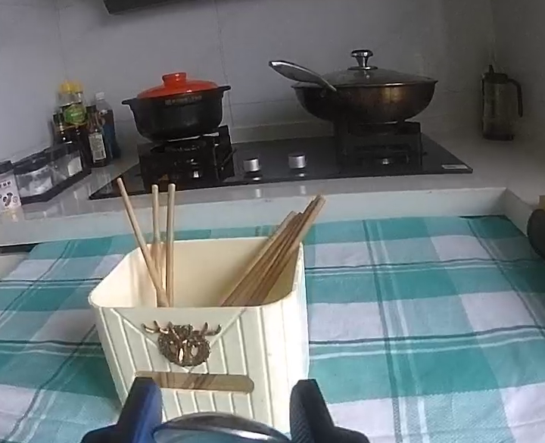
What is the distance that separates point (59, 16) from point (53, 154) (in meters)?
0.537

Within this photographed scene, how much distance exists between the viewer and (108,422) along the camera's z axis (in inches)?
14.86

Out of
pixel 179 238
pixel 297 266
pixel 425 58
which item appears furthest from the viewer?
pixel 425 58

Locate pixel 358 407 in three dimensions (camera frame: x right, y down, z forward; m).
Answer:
(0.077, 0.158, 0.374)

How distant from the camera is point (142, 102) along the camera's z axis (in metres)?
0.983

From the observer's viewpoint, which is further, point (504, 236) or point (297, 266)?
point (504, 236)

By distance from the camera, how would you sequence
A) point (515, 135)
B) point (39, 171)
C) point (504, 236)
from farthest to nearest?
point (515, 135), point (39, 171), point (504, 236)

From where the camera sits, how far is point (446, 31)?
1.176 meters

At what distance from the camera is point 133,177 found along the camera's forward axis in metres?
1.013

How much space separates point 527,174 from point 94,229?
81.8 centimetres

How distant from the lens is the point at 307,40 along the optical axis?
4.027 feet

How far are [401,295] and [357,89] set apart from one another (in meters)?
0.473

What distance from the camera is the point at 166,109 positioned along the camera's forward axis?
0.977 m

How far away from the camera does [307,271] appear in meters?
0.632

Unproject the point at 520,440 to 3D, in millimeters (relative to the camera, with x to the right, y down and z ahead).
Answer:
(206, 169, 307)

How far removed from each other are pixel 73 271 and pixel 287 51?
0.852m

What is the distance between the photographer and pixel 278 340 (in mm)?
321

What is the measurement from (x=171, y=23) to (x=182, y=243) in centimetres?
101.5

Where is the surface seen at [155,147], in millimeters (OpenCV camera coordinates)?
(-267, -174, 1045)

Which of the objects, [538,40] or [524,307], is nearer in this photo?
[524,307]

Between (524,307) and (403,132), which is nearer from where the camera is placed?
(524,307)

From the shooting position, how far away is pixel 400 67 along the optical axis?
4.019ft

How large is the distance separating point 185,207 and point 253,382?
500 mm
